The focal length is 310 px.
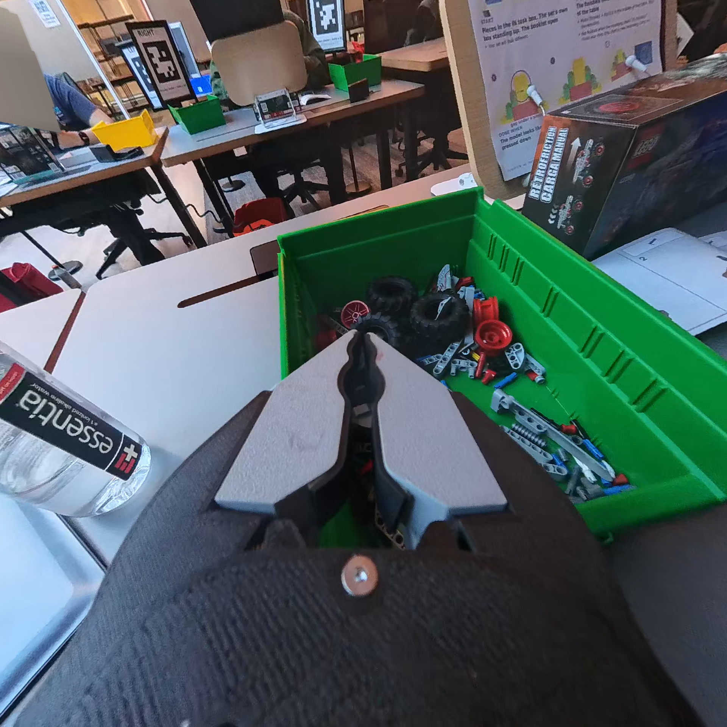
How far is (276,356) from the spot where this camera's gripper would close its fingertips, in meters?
0.213

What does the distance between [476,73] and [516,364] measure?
0.316m

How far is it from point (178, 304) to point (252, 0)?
4.208 feet

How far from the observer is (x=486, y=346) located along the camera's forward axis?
27.2cm

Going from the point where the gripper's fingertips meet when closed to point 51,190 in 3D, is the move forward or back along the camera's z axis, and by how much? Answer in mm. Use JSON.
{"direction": "forward", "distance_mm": 1053}

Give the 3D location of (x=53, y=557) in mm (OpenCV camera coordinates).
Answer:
(-227, 142, 224)

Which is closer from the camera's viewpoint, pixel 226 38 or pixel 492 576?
pixel 492 576

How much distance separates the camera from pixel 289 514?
64mm

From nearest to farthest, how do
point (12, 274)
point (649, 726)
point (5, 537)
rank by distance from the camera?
point (649, 726) → point (5, 537) → point (12, 274)

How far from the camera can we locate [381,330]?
28.2cm

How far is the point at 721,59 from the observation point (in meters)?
0.333

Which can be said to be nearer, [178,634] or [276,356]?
[178,634]

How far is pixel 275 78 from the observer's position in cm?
128.2

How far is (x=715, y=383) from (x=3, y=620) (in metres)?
0.442

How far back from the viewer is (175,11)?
4086 millimetres

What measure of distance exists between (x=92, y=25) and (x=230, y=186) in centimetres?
388.4

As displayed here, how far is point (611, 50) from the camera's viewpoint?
0.372 metres

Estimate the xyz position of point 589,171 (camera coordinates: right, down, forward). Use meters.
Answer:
(0.214, -0.181, 0.289)

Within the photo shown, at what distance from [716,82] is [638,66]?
14.3cm

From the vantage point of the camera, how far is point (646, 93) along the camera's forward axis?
0.293 meters

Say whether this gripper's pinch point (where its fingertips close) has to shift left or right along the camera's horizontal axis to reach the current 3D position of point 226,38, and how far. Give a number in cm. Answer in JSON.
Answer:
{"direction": "left", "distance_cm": 49.4}

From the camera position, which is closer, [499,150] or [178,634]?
[178,634]

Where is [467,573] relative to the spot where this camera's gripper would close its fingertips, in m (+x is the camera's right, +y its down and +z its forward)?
(0.017, 0.050, -0.102)

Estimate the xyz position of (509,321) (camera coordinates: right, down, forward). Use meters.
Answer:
(0.140, -0.040, 0.292)

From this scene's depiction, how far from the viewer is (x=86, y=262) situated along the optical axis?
2444 mm

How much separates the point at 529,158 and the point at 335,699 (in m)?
0.480

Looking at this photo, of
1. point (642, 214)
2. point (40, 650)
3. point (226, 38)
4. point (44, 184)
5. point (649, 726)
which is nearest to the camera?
point (649, 726)
